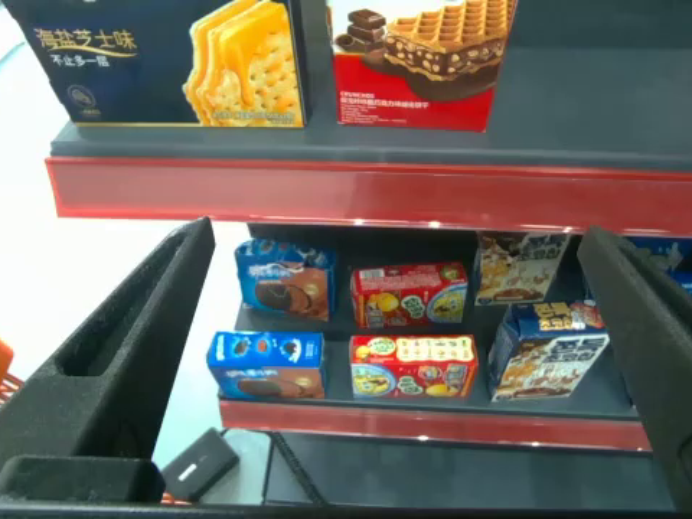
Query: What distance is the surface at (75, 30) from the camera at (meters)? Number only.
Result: 0.268
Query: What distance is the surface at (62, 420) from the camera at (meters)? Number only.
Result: 0.072
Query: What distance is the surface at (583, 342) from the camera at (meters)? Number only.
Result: 0.472
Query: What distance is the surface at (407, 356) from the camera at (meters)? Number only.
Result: 0.531
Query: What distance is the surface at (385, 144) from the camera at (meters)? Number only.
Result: 0.289
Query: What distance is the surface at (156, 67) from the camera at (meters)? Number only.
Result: 0.281
